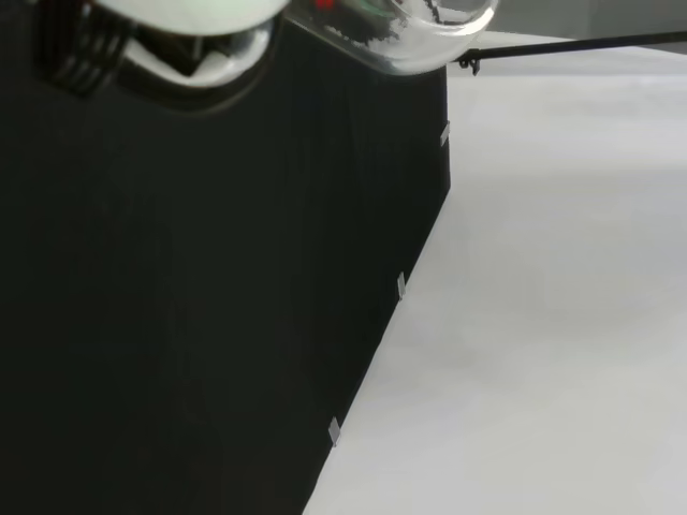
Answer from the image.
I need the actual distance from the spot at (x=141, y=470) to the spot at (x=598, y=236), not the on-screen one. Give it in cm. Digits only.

74.8

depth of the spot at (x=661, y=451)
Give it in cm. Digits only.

75.3

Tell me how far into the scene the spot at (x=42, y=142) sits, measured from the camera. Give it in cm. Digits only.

34.4

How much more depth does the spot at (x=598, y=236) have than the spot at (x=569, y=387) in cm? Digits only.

15.7

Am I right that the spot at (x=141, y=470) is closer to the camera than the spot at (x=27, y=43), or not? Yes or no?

No.

